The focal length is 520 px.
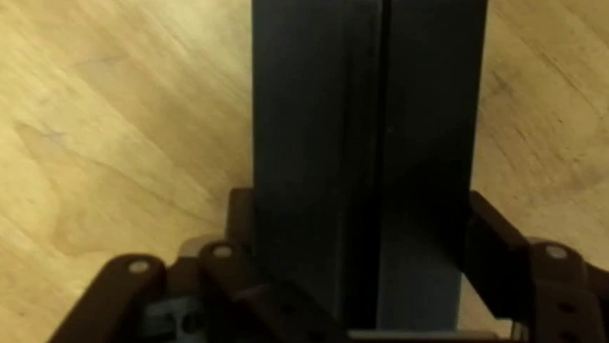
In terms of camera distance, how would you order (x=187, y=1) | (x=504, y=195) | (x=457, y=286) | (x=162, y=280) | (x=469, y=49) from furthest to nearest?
1. (x=504, y=195)
2. (x=187, y=1)
3. (x=457, y=286)
4. (x=469, y=49)
5. (x=162, y=280)

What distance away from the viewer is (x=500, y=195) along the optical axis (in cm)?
22.5

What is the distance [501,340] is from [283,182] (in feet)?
0.22

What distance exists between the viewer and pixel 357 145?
160 mm

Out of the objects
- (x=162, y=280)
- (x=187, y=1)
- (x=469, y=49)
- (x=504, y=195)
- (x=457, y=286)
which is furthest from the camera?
(x=504, y=195)

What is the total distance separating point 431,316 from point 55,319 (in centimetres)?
18.0

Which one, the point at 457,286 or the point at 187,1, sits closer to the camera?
the point at 457,286

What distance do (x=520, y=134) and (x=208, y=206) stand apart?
0.13 m

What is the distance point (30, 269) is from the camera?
0.24 m

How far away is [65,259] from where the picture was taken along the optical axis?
23.6cm

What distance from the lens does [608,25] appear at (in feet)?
0.67

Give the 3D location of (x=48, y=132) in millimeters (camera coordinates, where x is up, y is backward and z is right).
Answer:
(17, -217, -111)

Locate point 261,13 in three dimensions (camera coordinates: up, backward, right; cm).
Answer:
(4.1, -13.3, -1.1)

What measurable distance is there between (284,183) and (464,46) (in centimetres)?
6.1

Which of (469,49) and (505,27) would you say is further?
(505,27)

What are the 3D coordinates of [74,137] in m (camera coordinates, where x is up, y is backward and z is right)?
(0.015, -0.218, -0.100)

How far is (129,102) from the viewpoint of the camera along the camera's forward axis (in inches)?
8.38

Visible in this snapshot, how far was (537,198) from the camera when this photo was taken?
225 mm

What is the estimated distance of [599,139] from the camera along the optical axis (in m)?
0.22

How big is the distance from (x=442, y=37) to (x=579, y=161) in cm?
11.3

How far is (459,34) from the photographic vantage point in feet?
0.46

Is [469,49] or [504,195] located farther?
[504,195]

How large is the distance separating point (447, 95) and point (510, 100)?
0.259 feet
